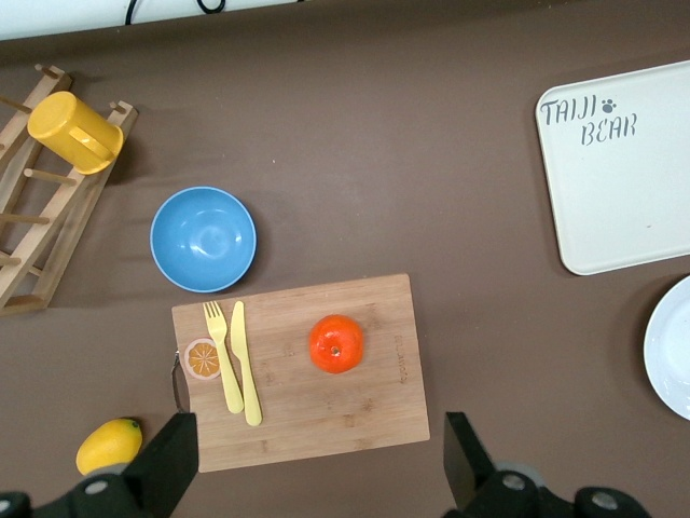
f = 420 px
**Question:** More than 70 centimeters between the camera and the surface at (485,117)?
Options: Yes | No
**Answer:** No

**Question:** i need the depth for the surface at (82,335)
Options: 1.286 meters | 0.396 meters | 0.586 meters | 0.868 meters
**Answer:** 0.586 meters

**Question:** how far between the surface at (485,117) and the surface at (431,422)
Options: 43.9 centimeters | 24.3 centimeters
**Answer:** 43.9 centimeters

